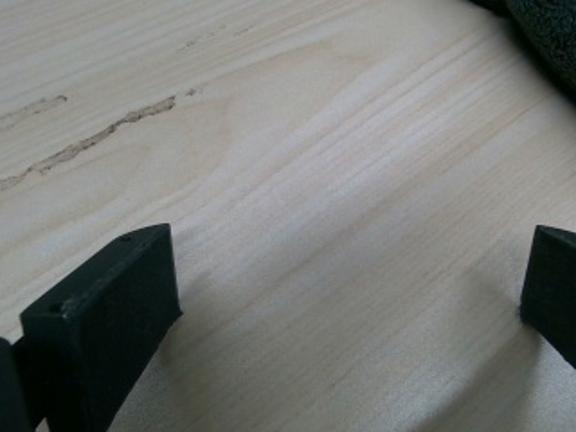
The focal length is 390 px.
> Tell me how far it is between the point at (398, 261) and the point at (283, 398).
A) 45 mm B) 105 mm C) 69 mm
A
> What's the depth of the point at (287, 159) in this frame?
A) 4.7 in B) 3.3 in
A
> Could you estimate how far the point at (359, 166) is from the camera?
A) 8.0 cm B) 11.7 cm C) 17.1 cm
B
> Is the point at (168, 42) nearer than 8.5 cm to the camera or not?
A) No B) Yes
A
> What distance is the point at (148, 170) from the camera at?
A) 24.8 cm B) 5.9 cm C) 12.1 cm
C
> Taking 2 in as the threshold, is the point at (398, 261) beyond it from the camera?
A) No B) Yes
B
